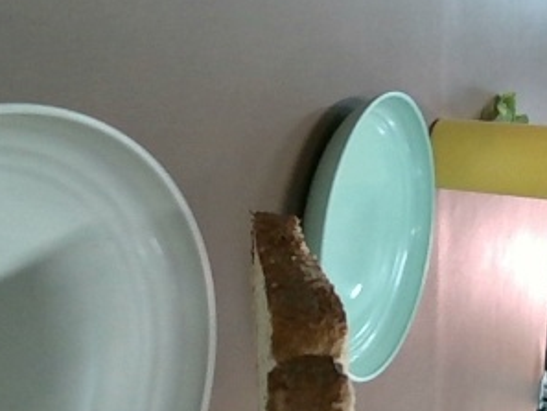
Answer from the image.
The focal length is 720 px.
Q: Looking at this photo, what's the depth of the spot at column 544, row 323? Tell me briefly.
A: About 141.0 centimeters from the camera.
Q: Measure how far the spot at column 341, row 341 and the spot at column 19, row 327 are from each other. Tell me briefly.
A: I'd say 14.6 centimeters.
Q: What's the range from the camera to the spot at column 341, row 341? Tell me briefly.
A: I'd estimate 15.3 centimeters.
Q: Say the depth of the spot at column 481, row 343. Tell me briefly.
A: That's 91.9 centimeters.
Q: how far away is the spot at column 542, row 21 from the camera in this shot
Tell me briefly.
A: Depth: 105.6 centimeters.
